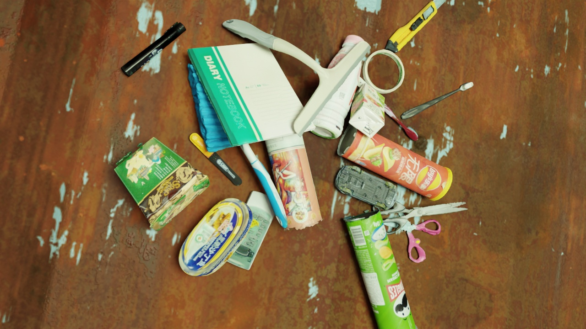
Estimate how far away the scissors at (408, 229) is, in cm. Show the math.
Edges: (389, 209), (435, 235)
Physical span parallel to the image plane ≈ 10.6 cm
Apparent span = √((435 − 389)² + (235 − 209)²) = 53 px
Focal length ≈ 420 px
Depth = focal length × physical span / apparent span = 420 × 10.6 / 53 = 84.0 cm
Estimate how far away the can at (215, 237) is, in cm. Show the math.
Edges: (244, 202), (186, 273)
Physical span parallel to the image plane ≈ 15.5 cm
Apparent span = √((244 − 186)² + (273 − 202)²) = 92 px
Depth = focal length × physical span / apparent span = 420 × 15.5 / 92 = 70.8 cm
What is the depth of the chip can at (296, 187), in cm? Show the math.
Edges: (282, 136), (304, 228)
Physical span parallel to the image plane ≈ 16.8 cm
Apparent span = √((304 − 282)² + (228 − 136)²) = 95 px
Depth = focal length × physical span / apparent span = 420 × 16.8 / 95 = 74.3 cm
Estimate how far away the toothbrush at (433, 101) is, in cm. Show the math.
Edges: (400, 117), (473, 82)
Physical span parallel to the image plane ≈ 16.5 cm
Apparent span = √((473 − 400)² + (117 − 82)²) = 81 px
Depth = focal length × physical span / apparent span = 420 × 16.5 / 81 = 85.6 cm
